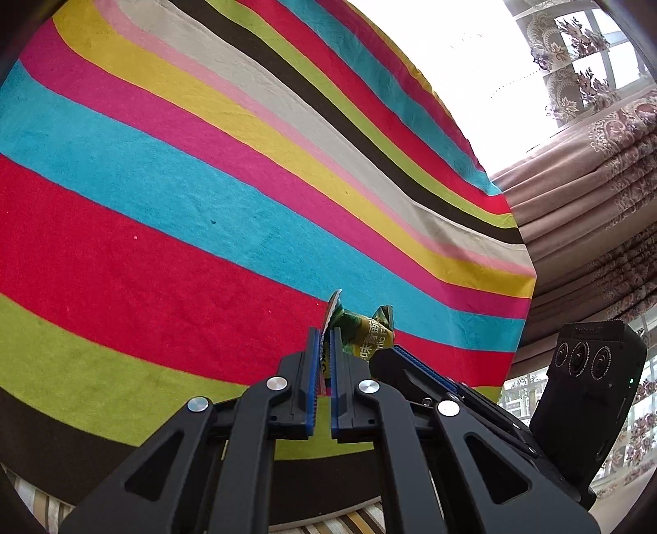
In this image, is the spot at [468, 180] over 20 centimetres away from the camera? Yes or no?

yes

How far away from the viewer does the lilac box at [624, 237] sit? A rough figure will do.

not found

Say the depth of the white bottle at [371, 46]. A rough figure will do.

no white bottle in view

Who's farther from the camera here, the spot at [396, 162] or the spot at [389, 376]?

the spot at [396, 162]

